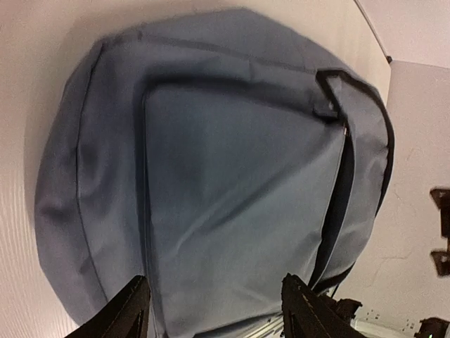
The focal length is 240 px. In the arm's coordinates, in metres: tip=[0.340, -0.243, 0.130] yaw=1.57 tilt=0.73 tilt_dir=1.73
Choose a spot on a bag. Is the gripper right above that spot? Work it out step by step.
Bag: pixel (218, 158)
Going straight down, the gripper lands at: (116, 188)
Offset right in the image: about 0.057 m
Offset up in the image: about 0.028 m
Image right, in the arm's axes = (cos(yaw), sin(yaw)) = (cos(1.57), sin(1.57)) = (0.001, 1.000)
Image up, in the arm's axes = (-sin(yaw), cos(yaw)) = (-1.000, 0.001)
Move = offset right * image right + offset up * image up = 0.057 * (0.001, 1.000) + 0.028 * (-1.000, 0.001) = (-0.028, 0.057) m
Target = tip + move = (0.340, -0.243) + (-0.028, 0.057) = (0.312, -0.186) m
Distance to move = sqrt((-0.028)^2 + 0.057^2) = 0.064 m
Lined up (within 0.02 m)? 0.064 >= 0.02, so no
